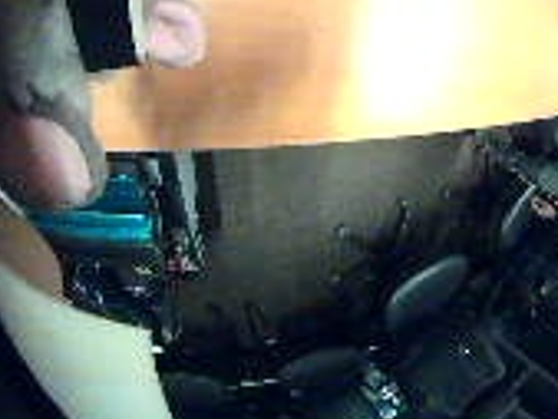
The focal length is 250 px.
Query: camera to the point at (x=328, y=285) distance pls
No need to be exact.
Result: About 172 centimeters.
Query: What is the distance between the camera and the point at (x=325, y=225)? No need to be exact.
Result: Maybe 140 centimeters.
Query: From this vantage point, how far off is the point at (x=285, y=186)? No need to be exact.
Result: Close to 119 centimeters.
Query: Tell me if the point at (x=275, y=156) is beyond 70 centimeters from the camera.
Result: yes
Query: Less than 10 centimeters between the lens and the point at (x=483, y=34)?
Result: no
